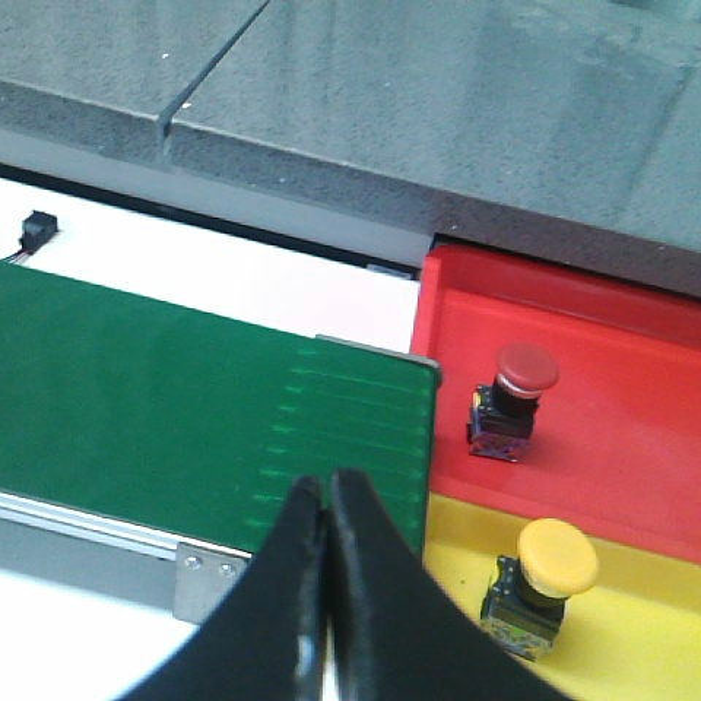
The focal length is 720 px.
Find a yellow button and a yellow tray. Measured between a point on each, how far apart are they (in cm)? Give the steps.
Yellow button: at (555, 554), depth ≈ 33.9 cm
Yellow tray: at (666, 628), depth ≈ 40.1 cm
Difference in the image plane ≈ 10.1 cm
Depth difference = 40.1 − 33.9 = 6.2 cm
Distance = √(difference in the image plane² + depth difference²) = √(10.1² + 6.2²) = 11.9 cm
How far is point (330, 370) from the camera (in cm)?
41.2
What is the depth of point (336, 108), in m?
0.608
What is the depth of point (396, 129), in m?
0.599
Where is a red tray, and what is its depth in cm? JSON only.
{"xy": [663, 449], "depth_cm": 50.3}
